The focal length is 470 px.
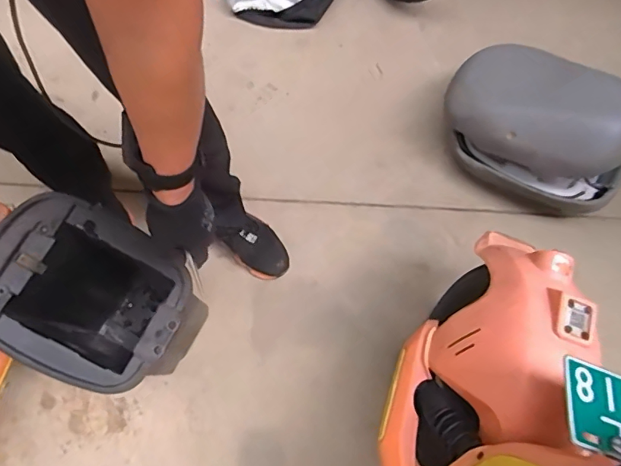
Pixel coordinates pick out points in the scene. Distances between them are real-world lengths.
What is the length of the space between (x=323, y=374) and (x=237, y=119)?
61.6 cm

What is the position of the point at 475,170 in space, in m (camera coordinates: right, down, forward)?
(0.369, -0.139, 1.063)

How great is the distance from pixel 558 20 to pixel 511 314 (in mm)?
1066

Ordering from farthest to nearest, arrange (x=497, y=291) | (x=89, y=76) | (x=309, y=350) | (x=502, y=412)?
1. (x=89, y=76)
2. (x=309, y=350)
3. (x=497, y=291)
4. (x=502, y=412)

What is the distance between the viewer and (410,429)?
2.293ft

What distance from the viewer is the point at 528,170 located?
3.276 feet

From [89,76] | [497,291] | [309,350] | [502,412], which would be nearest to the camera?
[502,412]

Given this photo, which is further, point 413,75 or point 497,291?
point 413,75

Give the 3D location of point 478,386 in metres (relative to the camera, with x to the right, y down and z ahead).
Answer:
(0.225, 0.205, 0.633)

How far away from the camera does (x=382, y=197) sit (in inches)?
42.98

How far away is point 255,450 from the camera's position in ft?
3.157

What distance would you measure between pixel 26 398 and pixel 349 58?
110.6 cm

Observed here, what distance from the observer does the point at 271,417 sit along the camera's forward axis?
979mm

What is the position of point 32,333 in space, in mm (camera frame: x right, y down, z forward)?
(-416, 150, 675)

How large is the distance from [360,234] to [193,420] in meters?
0.549

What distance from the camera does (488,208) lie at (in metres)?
1.083

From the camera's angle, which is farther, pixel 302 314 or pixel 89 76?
pixel 89 76

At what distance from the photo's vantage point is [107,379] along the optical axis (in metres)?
0.688

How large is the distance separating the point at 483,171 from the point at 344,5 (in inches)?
23.03

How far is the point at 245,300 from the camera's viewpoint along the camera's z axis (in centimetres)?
104.4

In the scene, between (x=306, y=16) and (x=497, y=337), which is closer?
(x=497, y=337)

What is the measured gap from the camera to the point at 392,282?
3.444 feet

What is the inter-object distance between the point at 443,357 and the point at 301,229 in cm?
47.8
